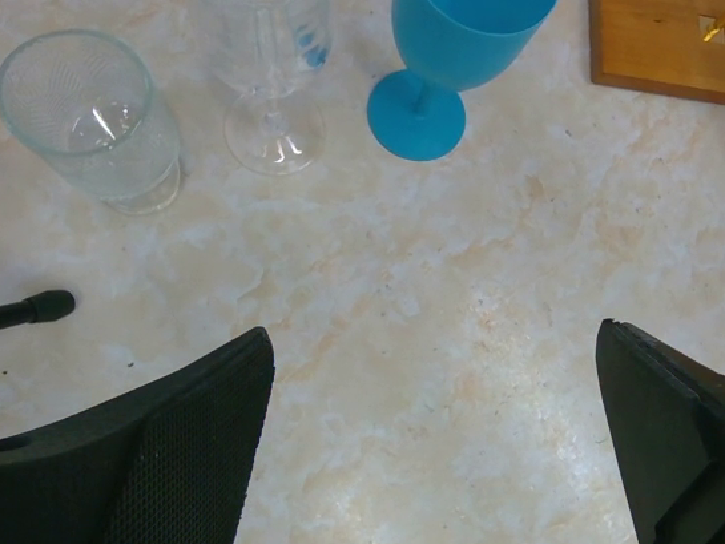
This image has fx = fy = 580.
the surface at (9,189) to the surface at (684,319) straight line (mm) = 480
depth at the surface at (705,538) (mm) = 85
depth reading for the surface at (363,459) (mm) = 379
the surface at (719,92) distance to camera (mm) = 440
